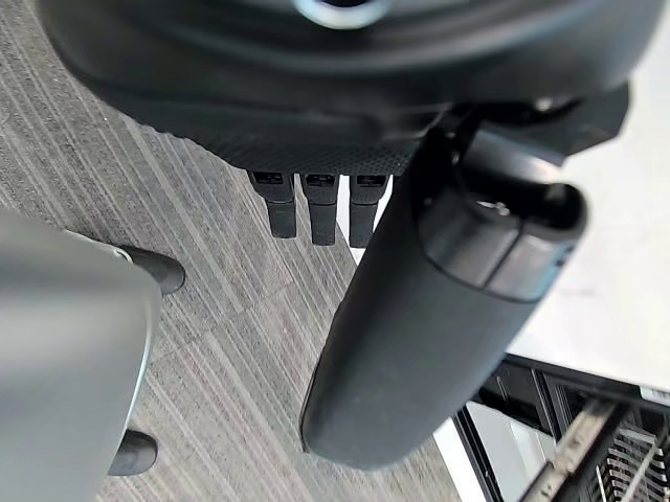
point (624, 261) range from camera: 29 cm
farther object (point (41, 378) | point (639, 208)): Point (639, 208)
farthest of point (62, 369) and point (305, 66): Point (62, 369)
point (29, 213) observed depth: 43 cm
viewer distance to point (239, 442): 57 cm
